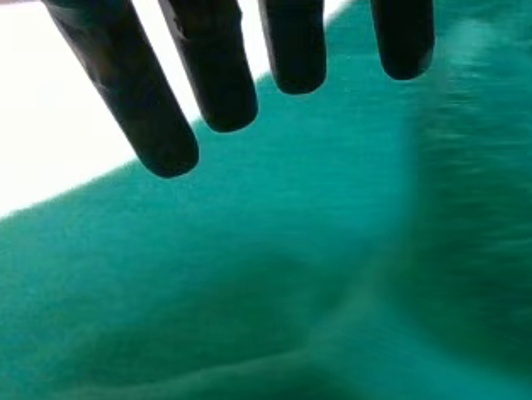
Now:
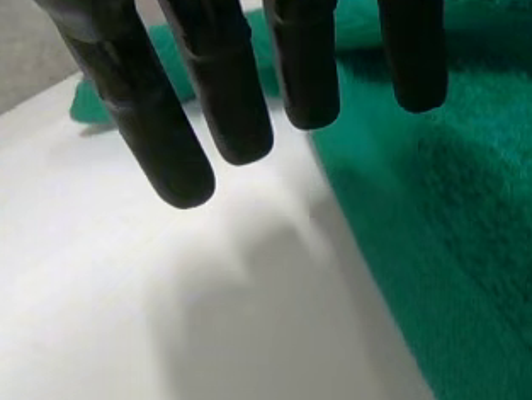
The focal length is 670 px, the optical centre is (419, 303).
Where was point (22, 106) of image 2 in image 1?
out of view
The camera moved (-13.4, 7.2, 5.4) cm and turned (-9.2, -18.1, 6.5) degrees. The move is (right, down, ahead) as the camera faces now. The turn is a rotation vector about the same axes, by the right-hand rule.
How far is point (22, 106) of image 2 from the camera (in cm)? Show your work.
Same point in image 1: out of view, so can't triangulate
Estimated depth ≈ 53.5 cm
